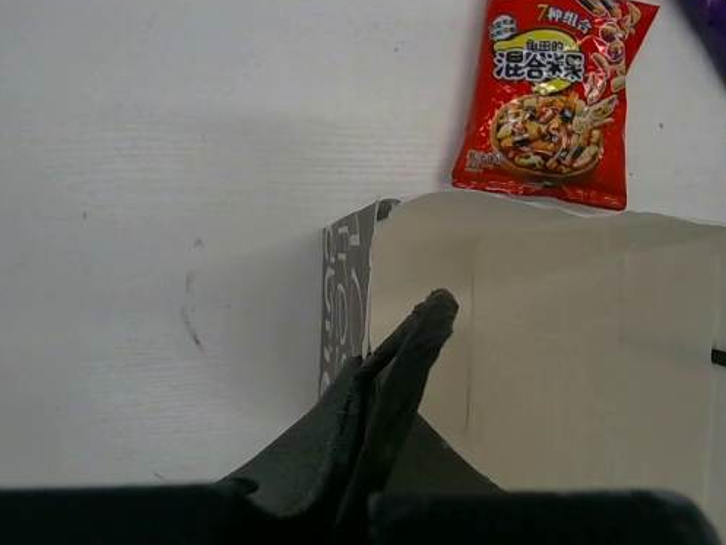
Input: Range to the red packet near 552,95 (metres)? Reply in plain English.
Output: The camera sees the red packet near 552,95 at a depth of 0.327 metres.
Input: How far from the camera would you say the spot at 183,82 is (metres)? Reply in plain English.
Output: The depth of the spot at 183,82 is 0.326 metres.
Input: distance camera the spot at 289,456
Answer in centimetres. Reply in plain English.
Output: The spot at 289,456 is at a depth of 8.8 centimetres.
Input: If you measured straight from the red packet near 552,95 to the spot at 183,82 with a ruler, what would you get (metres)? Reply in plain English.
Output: The vector from the red packet near 552,95 to the spot at 183,82 has a length of 0.213 metres.
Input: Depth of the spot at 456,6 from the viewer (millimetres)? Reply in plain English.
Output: Relative to the camera, the spot at 456,6 sits at a depth of 349 millimetres.
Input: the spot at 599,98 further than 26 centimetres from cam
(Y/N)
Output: Y
